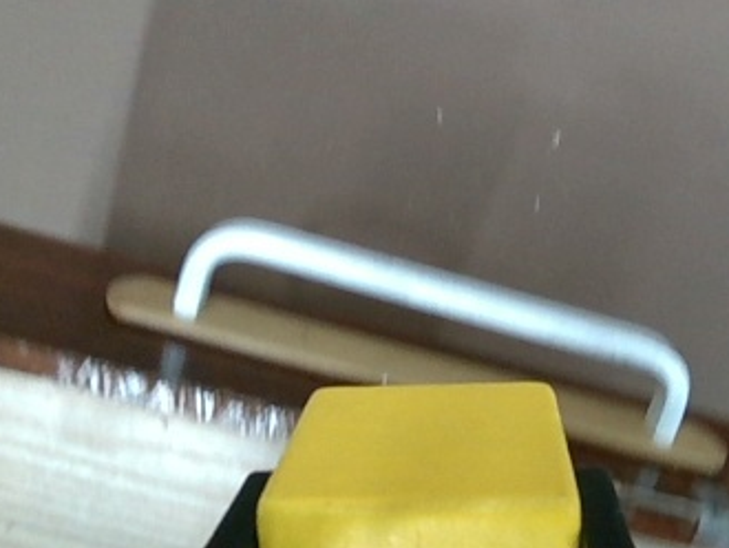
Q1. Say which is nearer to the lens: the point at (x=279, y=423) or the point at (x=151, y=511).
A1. the point at (x=279, y=423)

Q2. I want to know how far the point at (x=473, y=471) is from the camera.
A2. ~0.140m

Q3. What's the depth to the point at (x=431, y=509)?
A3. ~0.131m

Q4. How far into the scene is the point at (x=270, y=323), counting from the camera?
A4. ~0.275m

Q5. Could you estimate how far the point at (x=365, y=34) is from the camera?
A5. ~0.373m

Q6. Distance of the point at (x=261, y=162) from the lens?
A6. ~0.400m

